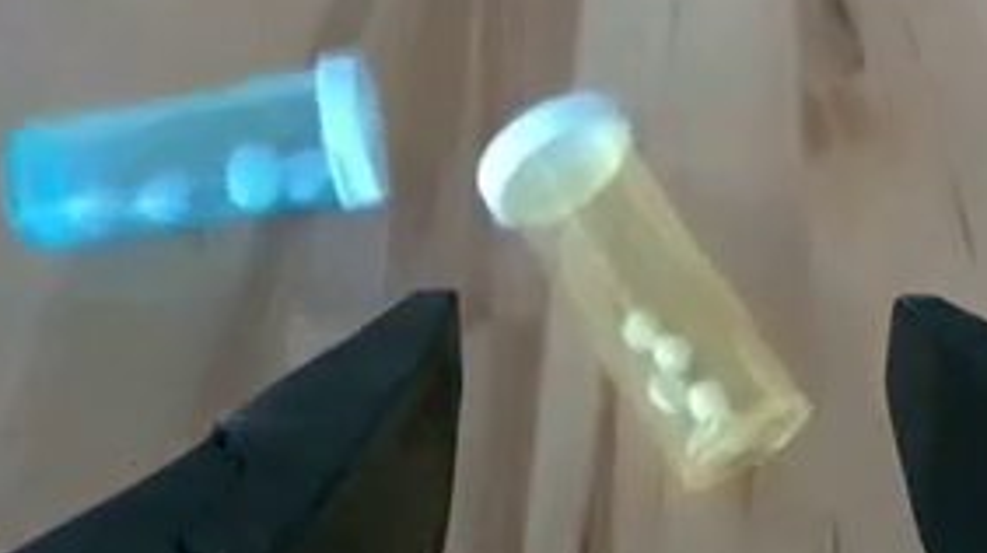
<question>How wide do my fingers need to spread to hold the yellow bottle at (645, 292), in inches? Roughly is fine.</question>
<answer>approximately 1 inch</answer>
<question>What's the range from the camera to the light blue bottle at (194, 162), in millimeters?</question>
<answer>approximately 200 millimeters</answer>
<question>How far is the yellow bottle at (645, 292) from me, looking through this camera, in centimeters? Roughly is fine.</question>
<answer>approximately 19 centimeters</answer>
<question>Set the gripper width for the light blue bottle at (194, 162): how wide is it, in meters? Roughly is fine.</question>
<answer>approximately 0.02 meters</answer>
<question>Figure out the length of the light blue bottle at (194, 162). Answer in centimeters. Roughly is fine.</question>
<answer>approximately 7 centimeters</answer>
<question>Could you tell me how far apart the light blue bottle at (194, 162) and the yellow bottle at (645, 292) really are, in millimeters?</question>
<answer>approximately 83 millimeters</answer>
